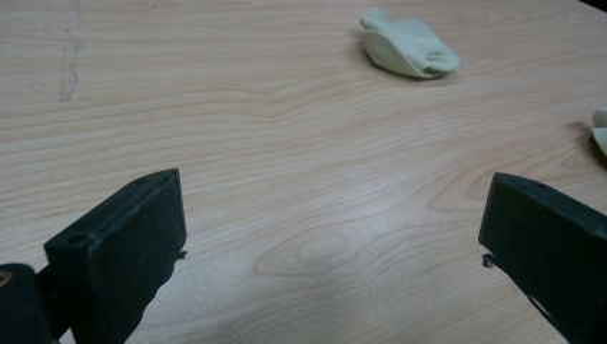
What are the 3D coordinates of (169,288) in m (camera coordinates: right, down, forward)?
(-0.052, 0.045, 0.121)

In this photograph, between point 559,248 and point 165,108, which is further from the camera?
point 165,108

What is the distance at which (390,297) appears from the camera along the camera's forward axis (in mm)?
130

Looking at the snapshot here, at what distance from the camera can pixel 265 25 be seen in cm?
29.3

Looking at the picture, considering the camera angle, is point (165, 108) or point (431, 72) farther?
point (431, 72)

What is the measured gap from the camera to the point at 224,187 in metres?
0.158

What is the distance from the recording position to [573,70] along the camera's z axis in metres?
0.318

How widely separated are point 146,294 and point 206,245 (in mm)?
65

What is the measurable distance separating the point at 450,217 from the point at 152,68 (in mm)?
217

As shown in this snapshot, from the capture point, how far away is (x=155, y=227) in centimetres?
7.4

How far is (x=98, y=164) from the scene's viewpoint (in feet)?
0.515

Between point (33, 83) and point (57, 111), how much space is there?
0.114ft

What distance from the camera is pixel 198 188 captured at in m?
0.155

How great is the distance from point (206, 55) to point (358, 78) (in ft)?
0.396

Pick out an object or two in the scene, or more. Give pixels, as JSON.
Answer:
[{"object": "held sock", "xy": [600, 125]}]

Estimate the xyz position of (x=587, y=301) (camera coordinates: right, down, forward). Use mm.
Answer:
(56, 26, 61)

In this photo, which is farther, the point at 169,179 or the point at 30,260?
the point at 30,260

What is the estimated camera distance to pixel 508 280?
0.143m
